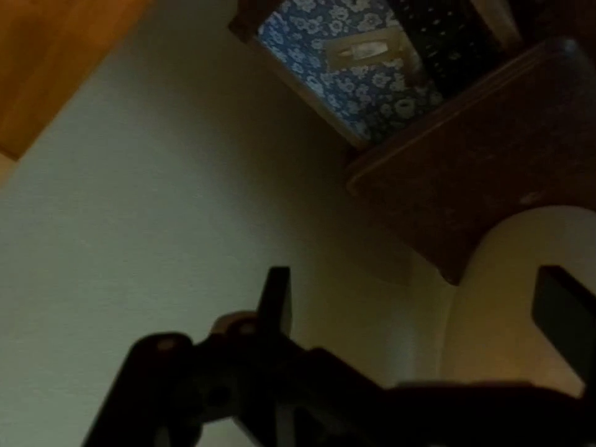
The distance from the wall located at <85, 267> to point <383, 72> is 33.9 cm.
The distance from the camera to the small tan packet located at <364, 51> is 44.8 cm.
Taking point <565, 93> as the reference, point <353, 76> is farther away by 11.0 cm.
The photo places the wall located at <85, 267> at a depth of 42.3 cm.
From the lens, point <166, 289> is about 46.3 cm away.
